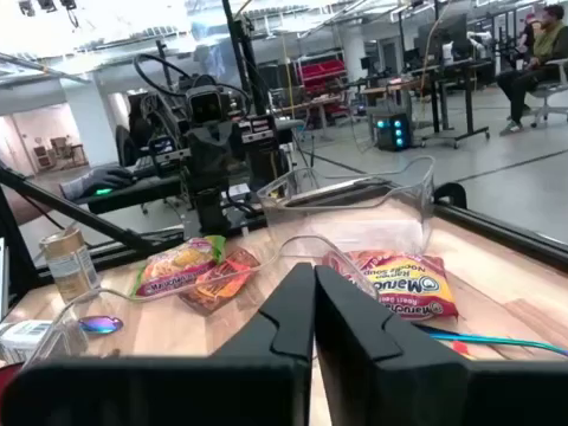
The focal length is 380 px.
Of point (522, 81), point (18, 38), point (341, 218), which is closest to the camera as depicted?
point (341, 218)

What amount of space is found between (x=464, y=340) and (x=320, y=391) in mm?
144

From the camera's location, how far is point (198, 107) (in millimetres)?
571

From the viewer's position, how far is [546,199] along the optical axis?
9.316 feet

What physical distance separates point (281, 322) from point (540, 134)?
5475 millimetres

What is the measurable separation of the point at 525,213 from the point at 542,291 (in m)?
2.660

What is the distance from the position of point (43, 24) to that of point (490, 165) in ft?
16.069

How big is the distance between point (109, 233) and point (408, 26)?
5.187 m

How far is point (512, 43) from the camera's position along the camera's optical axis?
15.387 feet

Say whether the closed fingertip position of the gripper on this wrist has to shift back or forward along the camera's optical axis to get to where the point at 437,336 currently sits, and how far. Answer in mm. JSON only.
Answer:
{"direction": "forward", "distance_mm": 261}

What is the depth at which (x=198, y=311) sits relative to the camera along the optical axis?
20.11 inches

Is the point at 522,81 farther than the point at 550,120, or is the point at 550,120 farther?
the point at 550,120

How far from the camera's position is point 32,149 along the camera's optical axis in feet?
14.182

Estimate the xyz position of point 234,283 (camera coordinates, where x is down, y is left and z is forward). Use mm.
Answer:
(100, 70, 542)

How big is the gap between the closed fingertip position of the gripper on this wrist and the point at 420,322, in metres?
0.324

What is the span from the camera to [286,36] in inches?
187.59

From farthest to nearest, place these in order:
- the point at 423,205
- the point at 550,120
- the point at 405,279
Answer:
the point at 550,120
the point at 423,205
the point at 405,279

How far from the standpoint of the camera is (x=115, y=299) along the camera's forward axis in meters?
0.592

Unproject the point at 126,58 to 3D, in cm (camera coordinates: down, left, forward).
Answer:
(-177.3, 181.8, 436.9)

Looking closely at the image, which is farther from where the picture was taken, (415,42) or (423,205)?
(415,42)

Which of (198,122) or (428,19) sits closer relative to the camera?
(198,122)

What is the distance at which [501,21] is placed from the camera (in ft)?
15.623

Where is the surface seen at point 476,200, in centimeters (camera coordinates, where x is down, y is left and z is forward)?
(-9.8, -152.8, 306.9)

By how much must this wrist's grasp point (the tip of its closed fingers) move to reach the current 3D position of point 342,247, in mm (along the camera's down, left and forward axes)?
(37, -84, 504)

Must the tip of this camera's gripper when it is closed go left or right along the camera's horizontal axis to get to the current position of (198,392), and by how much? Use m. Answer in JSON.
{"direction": "left", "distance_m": 0.017}

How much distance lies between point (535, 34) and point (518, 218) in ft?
10.185

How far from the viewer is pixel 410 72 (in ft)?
16.219
